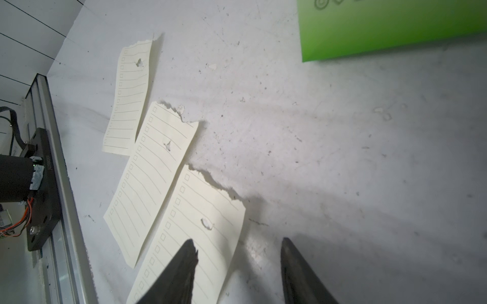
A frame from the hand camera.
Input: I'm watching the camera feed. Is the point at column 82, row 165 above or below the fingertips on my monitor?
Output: The point at column 82, row 165 appears above the fingertips in the camera image.
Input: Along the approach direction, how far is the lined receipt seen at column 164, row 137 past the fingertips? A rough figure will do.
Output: 0.08 meters ahead.
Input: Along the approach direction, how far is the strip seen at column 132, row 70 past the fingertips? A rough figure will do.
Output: 0.16 meters ahead.
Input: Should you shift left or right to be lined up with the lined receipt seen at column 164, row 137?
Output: The lined receipt seen at column 164, row 137? left.
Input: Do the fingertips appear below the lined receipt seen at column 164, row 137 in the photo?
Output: Yes.
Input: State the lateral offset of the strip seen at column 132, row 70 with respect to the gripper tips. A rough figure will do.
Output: Something like 0.13 meters to the left.
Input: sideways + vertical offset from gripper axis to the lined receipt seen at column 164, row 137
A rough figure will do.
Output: You'd move 0.07 meters to the left and 0.03 meters up.
